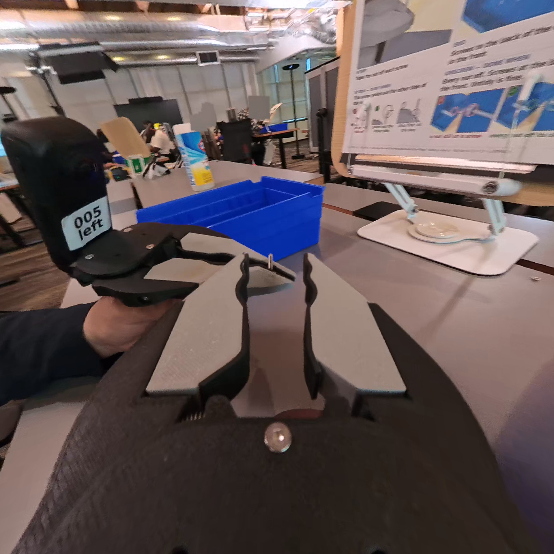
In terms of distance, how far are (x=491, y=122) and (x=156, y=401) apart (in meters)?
0.35

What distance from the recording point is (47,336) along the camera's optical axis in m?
0.24

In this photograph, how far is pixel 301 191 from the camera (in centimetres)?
43.9

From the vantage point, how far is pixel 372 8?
29.9cm

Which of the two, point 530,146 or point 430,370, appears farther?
point 530,146

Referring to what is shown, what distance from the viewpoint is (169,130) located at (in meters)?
4.66

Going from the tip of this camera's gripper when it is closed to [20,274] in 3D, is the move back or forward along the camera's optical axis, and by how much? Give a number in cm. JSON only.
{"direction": "forward", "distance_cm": 222.5}

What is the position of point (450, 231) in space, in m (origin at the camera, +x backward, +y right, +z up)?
(-0.384, 0.288, 0.075)

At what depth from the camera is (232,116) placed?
12.152ft

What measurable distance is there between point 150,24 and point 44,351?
6.68 metres

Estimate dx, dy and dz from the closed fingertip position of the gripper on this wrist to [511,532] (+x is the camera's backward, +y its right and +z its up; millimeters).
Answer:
(112, 42, -59)

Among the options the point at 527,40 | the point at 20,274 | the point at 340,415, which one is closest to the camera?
the point at 340,415

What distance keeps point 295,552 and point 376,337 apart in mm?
57

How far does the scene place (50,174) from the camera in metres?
0.13

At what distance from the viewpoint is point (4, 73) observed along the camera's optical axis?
14.840 feet

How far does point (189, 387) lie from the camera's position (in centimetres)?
6.3

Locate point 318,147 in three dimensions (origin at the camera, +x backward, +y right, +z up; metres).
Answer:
(-1.051, 0.190, 0.588)

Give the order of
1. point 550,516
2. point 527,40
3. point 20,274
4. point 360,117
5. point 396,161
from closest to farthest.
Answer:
point 550,516
point 527,40
point 396,161
point 360,117
point 20,274

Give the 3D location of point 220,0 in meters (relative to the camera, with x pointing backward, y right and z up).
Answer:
(-3.424, -0.831, 4.070)

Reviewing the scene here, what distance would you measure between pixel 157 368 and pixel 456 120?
1.173 feet

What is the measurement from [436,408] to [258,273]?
0.400 feet

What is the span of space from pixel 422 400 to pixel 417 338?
210 millimetres

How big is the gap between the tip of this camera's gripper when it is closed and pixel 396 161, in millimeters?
275

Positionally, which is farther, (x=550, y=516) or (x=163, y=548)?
(x=550, y=516)

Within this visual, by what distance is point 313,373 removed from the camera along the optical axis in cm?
7.2

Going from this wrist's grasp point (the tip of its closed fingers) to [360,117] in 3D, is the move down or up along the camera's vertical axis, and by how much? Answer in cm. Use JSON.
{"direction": "up", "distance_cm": 23.0}
